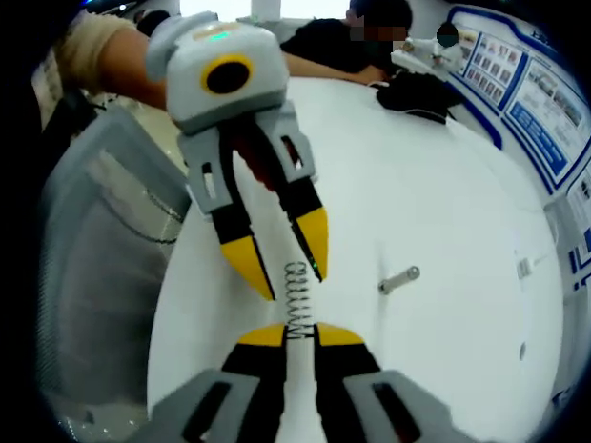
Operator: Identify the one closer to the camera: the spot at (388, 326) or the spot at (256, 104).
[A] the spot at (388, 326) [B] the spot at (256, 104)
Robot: [B]
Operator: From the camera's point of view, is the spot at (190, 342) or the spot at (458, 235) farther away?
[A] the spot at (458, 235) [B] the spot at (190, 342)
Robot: [A]
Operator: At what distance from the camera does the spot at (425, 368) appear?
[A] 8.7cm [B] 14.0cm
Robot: [B]
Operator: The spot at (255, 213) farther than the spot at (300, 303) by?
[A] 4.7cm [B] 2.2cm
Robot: [A]
